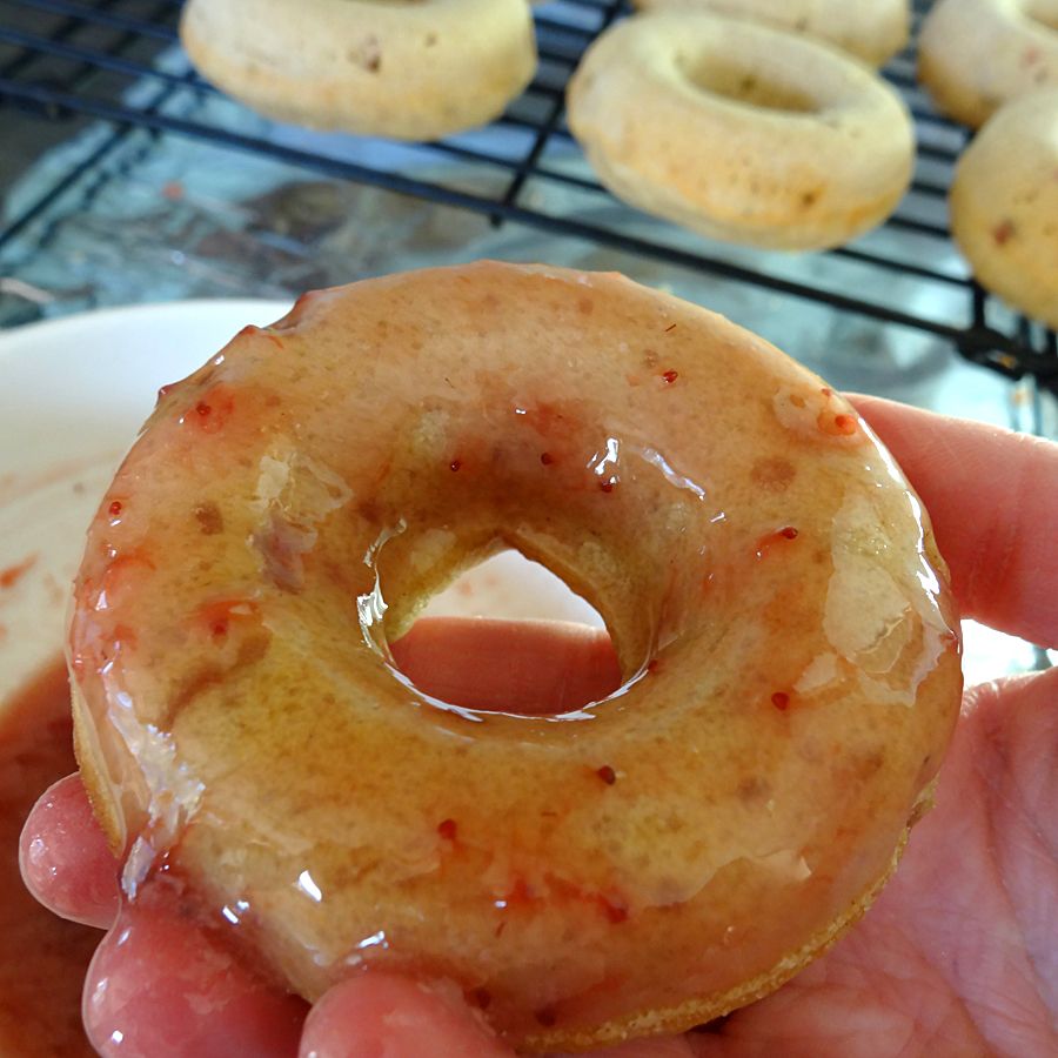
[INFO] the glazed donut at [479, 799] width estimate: 79 mm
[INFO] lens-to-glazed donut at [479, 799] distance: 140 mm
